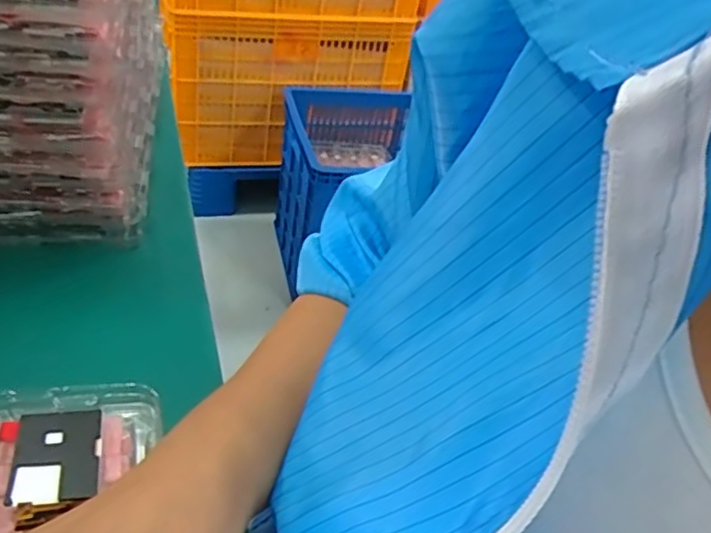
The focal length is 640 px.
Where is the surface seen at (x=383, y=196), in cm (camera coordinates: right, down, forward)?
(1.1, -3.0, 29.1)

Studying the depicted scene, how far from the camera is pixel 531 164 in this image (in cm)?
17.9

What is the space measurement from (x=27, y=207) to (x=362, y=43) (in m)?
1.306

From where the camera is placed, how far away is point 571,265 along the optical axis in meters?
0.173

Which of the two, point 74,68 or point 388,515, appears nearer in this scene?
point 388,515

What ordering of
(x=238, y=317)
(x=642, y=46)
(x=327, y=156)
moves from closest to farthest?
(x=642, y=46)
(x=238, y=317)
(x=327, y=156)

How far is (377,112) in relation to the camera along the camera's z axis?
5.645ft

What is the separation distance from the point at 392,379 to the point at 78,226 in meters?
0.307

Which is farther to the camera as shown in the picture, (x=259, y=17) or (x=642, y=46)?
(x=259, y=17)

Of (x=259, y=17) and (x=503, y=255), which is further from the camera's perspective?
(x=259, y=17)

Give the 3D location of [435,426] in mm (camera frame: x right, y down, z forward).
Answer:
(21, 44, 174)

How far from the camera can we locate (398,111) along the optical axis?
67.67 inches

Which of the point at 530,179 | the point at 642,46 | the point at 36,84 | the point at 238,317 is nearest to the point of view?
the point at 642,46

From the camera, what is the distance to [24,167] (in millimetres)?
386

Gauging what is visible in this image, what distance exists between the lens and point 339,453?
0.637 feet

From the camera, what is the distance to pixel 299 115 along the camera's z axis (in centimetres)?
159.4

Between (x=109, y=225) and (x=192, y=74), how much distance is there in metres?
1.195

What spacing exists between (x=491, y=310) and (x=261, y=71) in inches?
58.77

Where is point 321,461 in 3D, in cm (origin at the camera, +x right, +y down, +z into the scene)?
(-1.1, 6.2, 19.7)

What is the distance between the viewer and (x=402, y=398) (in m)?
0.190

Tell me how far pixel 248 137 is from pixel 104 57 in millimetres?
1302

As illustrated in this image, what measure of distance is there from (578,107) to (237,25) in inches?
57.03

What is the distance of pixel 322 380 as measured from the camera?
214 mm
